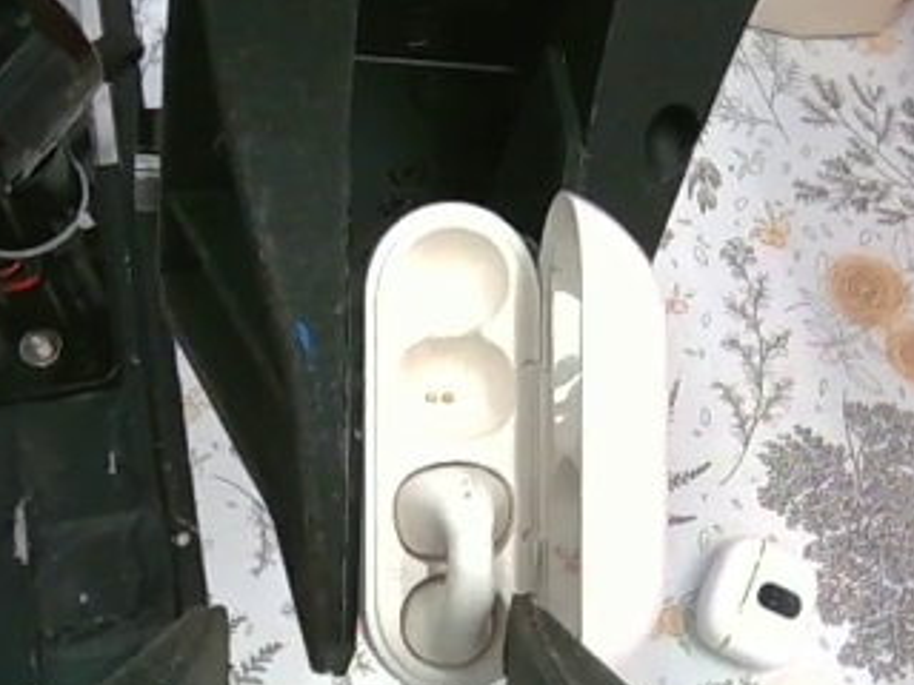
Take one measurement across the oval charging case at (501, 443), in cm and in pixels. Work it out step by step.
Real size ≈ 3.9 cm
Edges: (367, 443), (664, 443)
Apparent size = 664 - 367 = 297 px
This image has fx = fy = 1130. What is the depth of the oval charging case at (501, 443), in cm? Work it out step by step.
Depth = focal length * real size / apparent size = 1130 * 3.9 / 297 = 14.8 cm
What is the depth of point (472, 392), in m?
0.154
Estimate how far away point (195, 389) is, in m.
0.523
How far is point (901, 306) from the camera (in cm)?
54.1
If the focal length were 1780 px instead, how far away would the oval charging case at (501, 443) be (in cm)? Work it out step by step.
Depth = focal length * real size / apparent size = 1780 * 3.9 / 297 = 23.4 cm
